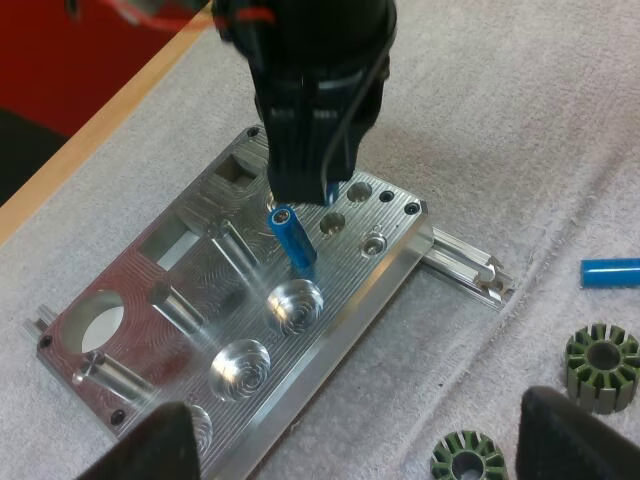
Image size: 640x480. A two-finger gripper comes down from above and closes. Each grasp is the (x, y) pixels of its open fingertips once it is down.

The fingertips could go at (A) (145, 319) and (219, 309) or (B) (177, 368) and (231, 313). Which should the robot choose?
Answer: A

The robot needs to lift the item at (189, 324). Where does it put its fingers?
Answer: [[160, 337], [203, 293]]

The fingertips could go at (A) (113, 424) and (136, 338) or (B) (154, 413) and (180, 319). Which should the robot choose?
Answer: A

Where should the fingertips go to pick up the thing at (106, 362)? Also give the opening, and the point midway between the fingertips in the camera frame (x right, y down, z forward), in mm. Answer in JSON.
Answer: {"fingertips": [[98, 407], [138, 353]], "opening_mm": 39, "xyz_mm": [-134, 81, 386]}

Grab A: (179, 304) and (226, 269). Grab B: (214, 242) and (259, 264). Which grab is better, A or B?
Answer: B

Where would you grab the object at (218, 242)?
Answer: [[214, 270], [259, 236]]

